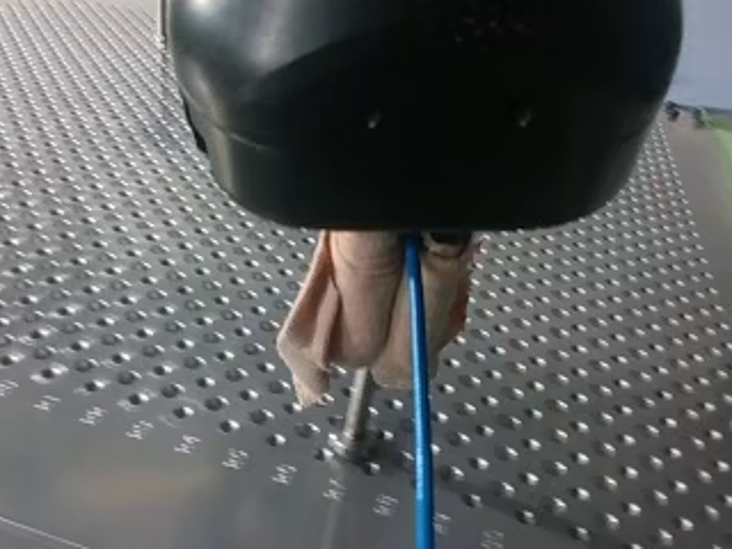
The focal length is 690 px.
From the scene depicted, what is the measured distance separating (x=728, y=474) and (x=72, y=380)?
0.276 meters

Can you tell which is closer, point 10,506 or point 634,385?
point 10,506

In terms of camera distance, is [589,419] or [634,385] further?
[634,385]

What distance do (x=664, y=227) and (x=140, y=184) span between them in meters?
0.362

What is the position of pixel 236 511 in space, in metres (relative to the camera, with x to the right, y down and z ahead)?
(-0.045, 0.083, 0.241)

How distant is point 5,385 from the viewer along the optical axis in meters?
0.276

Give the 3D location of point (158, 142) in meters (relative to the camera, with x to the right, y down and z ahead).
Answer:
(-0.151, -0.096, 0.506)

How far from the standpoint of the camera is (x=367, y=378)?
25.4cm

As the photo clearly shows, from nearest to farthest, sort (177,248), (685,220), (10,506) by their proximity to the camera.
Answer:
1. (10,506)
2. (177,248)
3. (685,220)

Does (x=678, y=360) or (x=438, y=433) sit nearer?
(x=438, y=433)

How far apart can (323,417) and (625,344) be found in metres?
0.174

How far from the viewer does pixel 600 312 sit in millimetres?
390

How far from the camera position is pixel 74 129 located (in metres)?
0.503

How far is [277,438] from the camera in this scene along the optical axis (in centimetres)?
27.5

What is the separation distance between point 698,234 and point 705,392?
19.4cm

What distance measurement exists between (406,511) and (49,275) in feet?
0.704

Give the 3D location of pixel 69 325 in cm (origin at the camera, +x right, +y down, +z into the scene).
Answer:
(-13.6, 2.4, 31.6)

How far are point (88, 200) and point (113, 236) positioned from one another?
4.8 centimetres

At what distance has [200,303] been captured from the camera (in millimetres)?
345

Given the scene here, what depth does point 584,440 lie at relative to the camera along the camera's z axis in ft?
0.983

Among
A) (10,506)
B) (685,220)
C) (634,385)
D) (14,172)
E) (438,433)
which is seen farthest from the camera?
(685,220)

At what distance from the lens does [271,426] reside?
27.8cm

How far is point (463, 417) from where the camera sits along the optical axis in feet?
0.982
